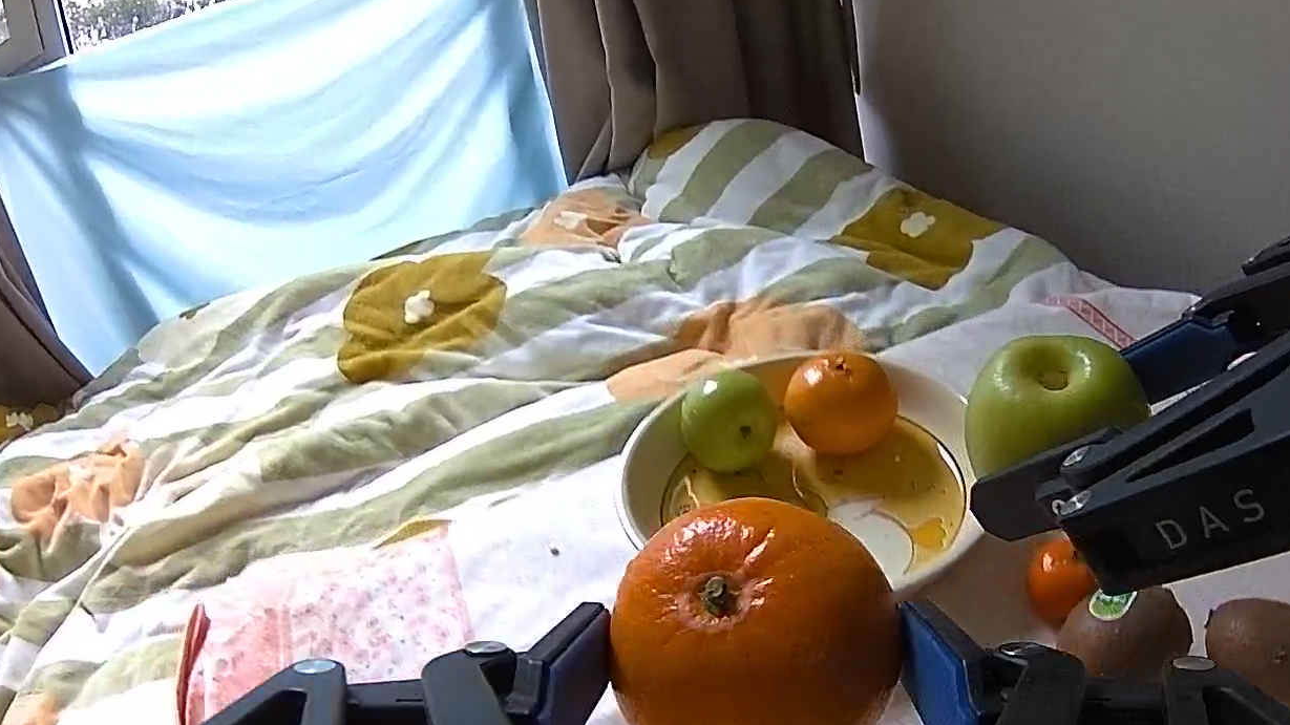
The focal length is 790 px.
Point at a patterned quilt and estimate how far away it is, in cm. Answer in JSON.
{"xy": [309, 452], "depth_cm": 78.9}
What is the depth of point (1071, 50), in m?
0.987
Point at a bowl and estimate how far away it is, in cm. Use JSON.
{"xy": [904, 495], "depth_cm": 40.8}
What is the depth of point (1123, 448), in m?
0.134
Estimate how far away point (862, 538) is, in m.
0.388
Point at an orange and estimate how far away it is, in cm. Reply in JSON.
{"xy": [753, 622], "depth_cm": 12.6}
